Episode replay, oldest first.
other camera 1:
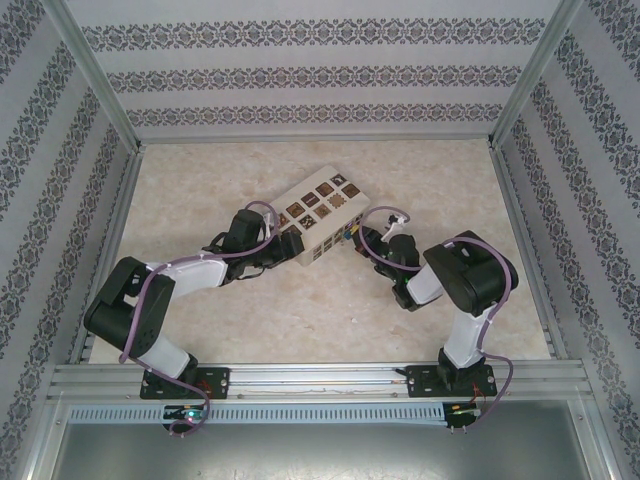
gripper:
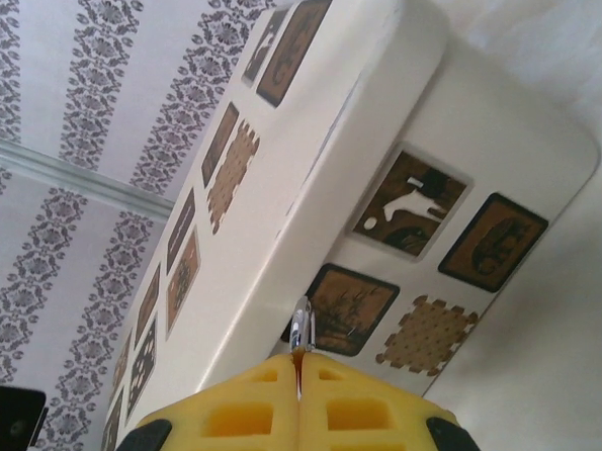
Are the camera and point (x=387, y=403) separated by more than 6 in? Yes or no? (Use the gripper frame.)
No.
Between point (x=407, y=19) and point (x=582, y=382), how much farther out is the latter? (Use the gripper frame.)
Point (x=582, y=382) is 0.8 in farther back.
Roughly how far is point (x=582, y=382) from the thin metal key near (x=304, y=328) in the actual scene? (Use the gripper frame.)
Roughly 3.0 in in a straight line.
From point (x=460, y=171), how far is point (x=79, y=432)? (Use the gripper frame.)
About 29.8 in, straight-line.
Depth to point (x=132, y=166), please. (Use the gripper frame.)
Depth: 29.5 in.
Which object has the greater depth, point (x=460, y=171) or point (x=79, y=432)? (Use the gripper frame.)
Point (x=79, y=432) is the farther one.
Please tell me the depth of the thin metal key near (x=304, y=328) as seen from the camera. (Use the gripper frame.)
4.0 in or so.
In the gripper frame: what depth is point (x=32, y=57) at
About 21.5 in from the camera.
